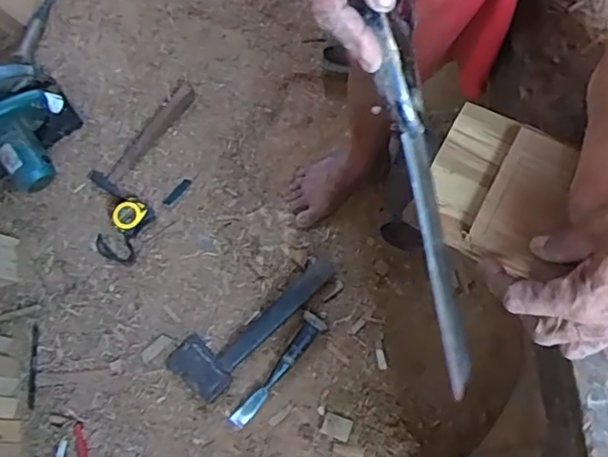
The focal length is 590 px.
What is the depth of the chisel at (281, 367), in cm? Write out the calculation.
Edge pixels: (318, 316), (238, 427)
Physical span: about 24.8 cm
Span in pixels = sqrt((318 - 238)^2 + (427 - 316)^2) = 137 px
Depth = focal length * physical span / span in pixels = 590 * 24.8 / 137 = 106.8 cm
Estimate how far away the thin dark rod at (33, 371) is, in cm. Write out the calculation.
Edge pixels: (35, 323), (30, 409)
Physical span: about 15.9 cm
Span in pixels = sqrt((35 - 30)^2 + (409 - 323)^2) = 86 px
Depth = focal length * physical span / span in pixels = 590 * 15.9 / 86 = 109.1 cm
